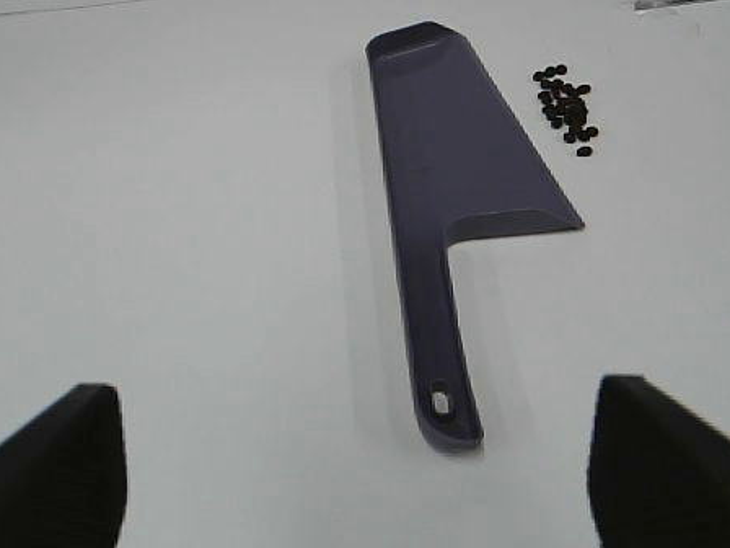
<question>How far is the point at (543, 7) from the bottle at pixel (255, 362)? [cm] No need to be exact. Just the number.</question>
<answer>Can't see any bottle.</answer>
